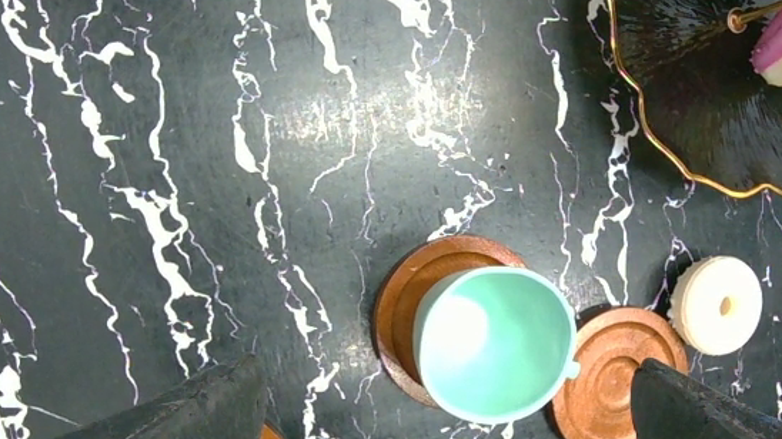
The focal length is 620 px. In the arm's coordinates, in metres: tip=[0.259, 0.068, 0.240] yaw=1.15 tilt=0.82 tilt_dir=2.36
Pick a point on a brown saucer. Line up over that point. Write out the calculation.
Brown saucer: pixel (628, 335)
Spot straight below the gripper: (316, 278)
Error right in the picture ≈ 0.209 m
Error up in the picture ≈ -0.047 m
Picture right, in the arm's axes = (cos(yaw), sin(yaw)) = (cos(1.15), sin(1.15)) = (0.408, 0.913)
Picture up, in the arm's axes = (-sin(yaw), cos(yaw)) = (-0.913, 0.408)
Move = error right * picture right + error up * picture up = 0.209 * (0.408, 0.913) + (-0.047) * (-0.913, 0.408) = (0.128, 0.172) m
Target = tip + move = (0.259, 0.068) + (0.128, 0.172) = (0.387, 0.240) m
Length of the move = sqrt(0.128^2 + 0.172^2) = 0.214 m
Lined up already (within 0.02 m)? 0.214 >= 0.02, so no
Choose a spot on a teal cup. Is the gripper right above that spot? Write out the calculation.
Teal cup: pixel (494, 332)
Spot straight below the gripper: (316, 278)
Error right in the picture ≈ 0.106 m
Error up in the picture ≈ -0.037 m
Picture right, in the arm's axes = (cos(yaw), sin(yaw)) = (cos(1.15), sin(1.15)) = (0.408, 0.913)
Picture up, in the arm's axes = (-sin(yaw), cos(yaw)) = (-0.913, 0.408)
Move = error right * picture right + error up * picture up = 0.106 * (0.408, 0.913) + (-0.037) * (-0.913, 0.408) = (0.077, 0.082) m
Target = tip + move = (0.259, 0.068) + (0.077, 0.082) = (0.336, 0.150) m
Length of the move = sqrt(0.077^2 + 0.082^2) = 0.112 m
Lined up (within 0.02 m)? 0.112 >= 0.02, so no
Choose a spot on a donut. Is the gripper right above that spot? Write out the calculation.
Donut: pixel (717, 294)
Spot straight below the gripper: (316, 278)
Error right in the picture ≈ 0.265 m
Error up in the picture ≈ -0.017 m
Picture right, in the arm's axes = (cos(yaw), sin(yaw)) = (cos(1.15), sin(1.15)) = (0.408, 0.913)
Picture up, in the arm's axes = (-sin(yaw), cos(yaw)) = (-0.913, 0.408)
Move = error right * picture right + error up * picture up = 0.265 * (0.408, 0.913) + (-0.017) * (-0.913, 0.408) = (0.124, 0.235) m
Target = tip + move = (0.259, 0.068) + (0.124, 0.235) = (0.383, 0.303) m
Length of the move = sqrt(0.124^2 + 0.235^2) = 0.266 m
Lined up (within 0.02 m)? 0.266 >= 0.02, so no
